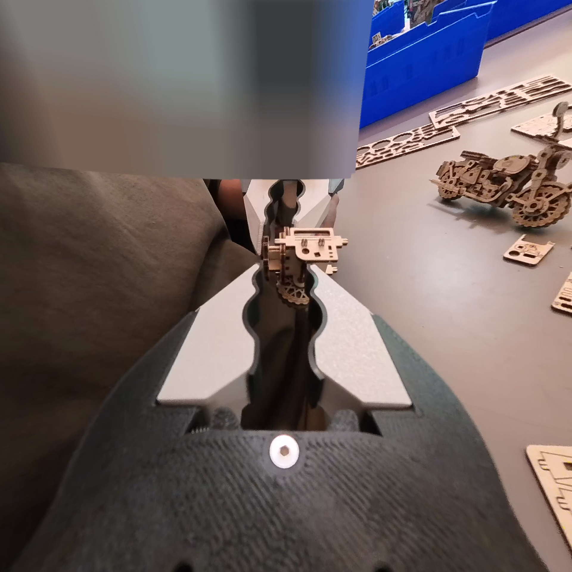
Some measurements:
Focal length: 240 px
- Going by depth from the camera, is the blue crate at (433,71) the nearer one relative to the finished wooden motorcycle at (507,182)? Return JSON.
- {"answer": false}
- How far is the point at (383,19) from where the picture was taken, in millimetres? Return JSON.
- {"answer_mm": 1195}
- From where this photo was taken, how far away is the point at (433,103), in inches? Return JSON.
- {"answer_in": 19.4}
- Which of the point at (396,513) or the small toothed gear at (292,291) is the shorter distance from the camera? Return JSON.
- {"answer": "point at (396,513)"}
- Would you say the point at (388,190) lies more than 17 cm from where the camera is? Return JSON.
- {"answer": true}
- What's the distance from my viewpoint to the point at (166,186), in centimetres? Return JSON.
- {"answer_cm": 22.2}
